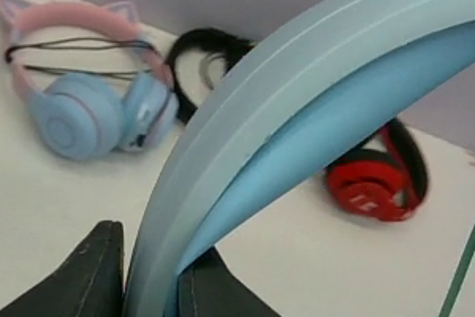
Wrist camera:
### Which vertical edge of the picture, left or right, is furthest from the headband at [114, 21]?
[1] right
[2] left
1

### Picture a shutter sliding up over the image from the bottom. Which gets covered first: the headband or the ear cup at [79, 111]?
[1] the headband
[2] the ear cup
2

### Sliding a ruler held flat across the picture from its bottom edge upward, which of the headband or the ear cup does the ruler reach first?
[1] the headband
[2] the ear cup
2

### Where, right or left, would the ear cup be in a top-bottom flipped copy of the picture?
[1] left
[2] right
1

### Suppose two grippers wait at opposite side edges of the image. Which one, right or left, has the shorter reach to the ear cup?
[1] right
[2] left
2

